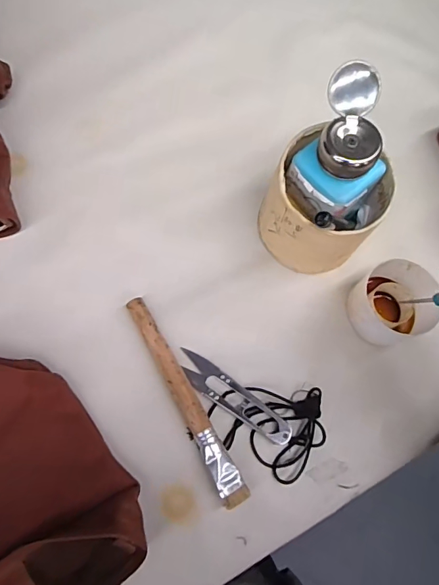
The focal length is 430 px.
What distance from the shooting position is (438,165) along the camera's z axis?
40.9cm

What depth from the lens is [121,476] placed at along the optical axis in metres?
0.298

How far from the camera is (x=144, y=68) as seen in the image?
423 mm

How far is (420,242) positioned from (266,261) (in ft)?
0.470

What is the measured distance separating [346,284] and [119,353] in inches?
7.62

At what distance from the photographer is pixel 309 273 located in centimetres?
36.4

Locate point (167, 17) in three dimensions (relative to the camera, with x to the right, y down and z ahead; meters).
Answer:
(-0.055, -0.289, 0.453)

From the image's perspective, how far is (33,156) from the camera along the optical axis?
1.238ft

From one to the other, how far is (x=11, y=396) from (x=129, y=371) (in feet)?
0.266

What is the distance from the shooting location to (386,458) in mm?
333

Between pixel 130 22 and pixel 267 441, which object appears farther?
pixel 130 22

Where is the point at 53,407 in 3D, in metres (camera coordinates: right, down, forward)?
(-0.116, 0.080, 0.302)

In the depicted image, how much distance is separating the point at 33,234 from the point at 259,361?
21.3 centimetres

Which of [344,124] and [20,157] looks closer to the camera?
[344,124]

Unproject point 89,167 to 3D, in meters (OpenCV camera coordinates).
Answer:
(-0.116, -0.112, 0.384)

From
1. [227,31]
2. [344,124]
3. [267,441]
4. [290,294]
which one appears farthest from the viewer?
[227,31]

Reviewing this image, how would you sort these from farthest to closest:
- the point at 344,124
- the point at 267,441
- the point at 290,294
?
the point at 290,294 > the point at 267,441 > the point at 344,124

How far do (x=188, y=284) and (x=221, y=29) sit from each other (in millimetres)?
277

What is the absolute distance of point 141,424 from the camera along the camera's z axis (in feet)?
1.034

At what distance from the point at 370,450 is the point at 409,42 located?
0.404 meters

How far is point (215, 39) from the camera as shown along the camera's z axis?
0.437m

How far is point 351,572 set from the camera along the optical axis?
0.901 metres
